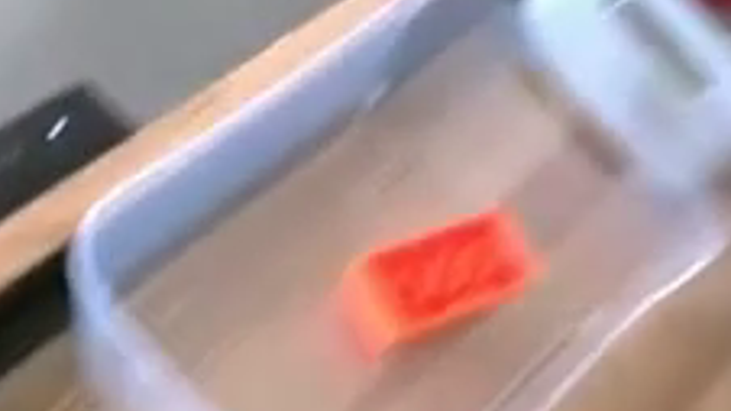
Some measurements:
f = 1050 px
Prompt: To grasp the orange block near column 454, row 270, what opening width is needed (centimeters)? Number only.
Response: 3.4

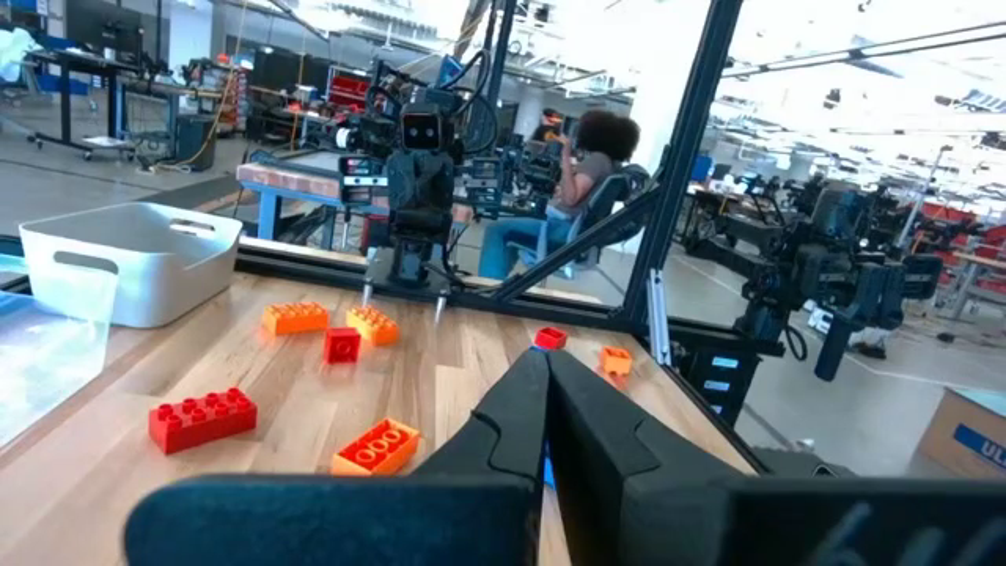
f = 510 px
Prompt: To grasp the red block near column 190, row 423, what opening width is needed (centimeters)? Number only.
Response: 3.2

